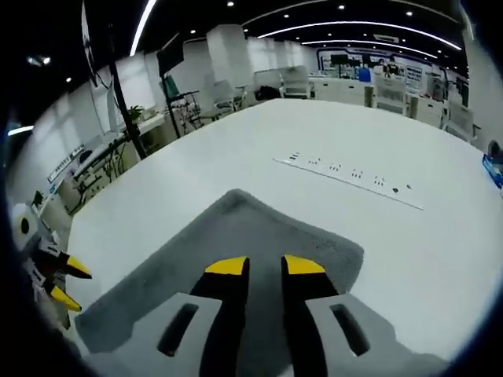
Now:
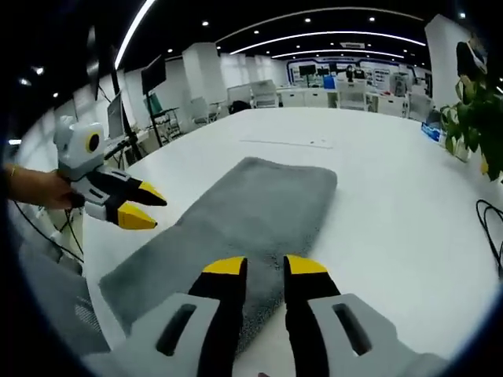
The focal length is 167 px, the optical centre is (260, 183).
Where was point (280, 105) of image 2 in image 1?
[312, 95]
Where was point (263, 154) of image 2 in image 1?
[318, 211]
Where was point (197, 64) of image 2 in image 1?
[222, 46]
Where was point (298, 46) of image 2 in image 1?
[329, 34]
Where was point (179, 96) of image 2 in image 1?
[202, 79]
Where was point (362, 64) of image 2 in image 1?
[395, 59]
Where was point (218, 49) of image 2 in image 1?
[245, 31]
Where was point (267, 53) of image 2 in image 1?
[297, 38]
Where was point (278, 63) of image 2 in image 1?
[308, 50]
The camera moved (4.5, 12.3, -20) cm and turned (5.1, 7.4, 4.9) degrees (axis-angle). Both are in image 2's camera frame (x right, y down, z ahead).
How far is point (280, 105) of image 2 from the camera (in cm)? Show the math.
In image 1: (312, 95)
Lens distortion: too large to triangulate
Depth by eye ≈ 272.5 cm
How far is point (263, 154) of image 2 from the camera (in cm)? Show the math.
In image 1: (318, 211)
Lens distortion: small
With the camera's turn undone = (318, 211) rotated by (-5.1, -7.4, -4.9) degrees = (298, 221)
Parallax in y = 221 − 154 = 67 px
Pixels from centre = 221 − 183 = 38 px
Depth = (focal length × move down − pixels from centre × move ahead) / parallax = (167 × 12.3 − 38 × (-20)) / 67 = (2054.1 − (-760)) / 67 = 2814.1 / 67 = 42.0 cm
